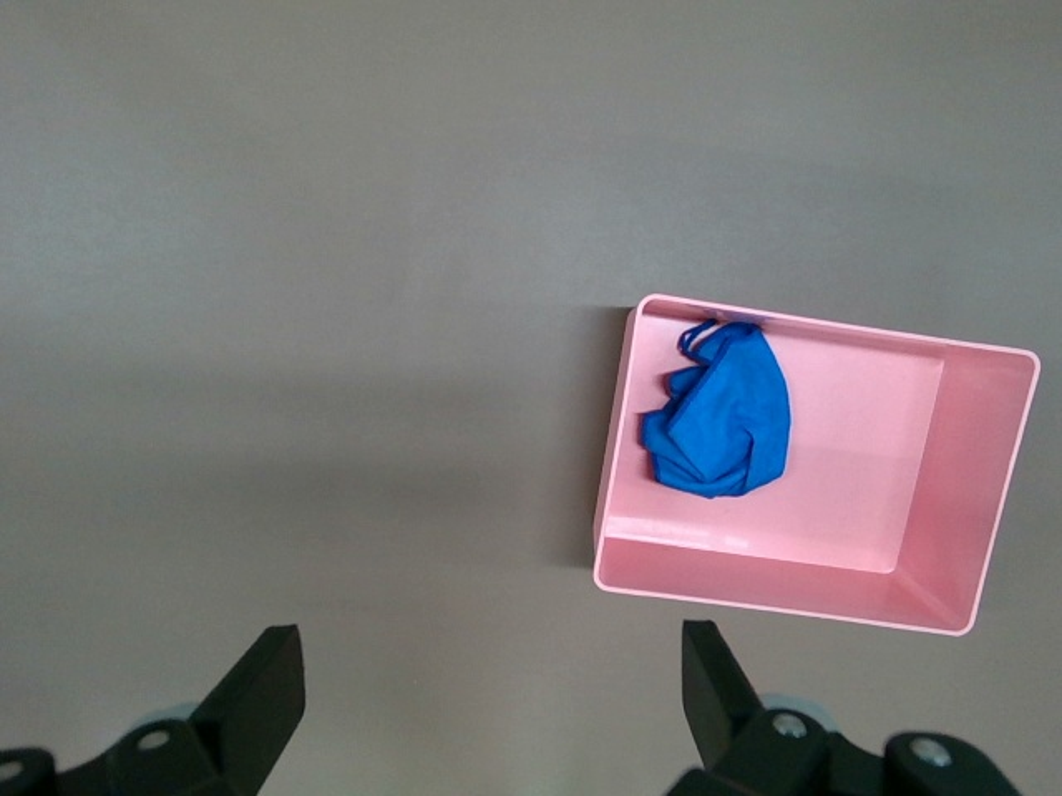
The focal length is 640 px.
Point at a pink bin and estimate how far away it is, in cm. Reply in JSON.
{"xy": [930, 481], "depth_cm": 60.2}
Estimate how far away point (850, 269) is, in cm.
58.9
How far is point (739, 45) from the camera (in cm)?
56.0
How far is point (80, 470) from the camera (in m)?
0.61
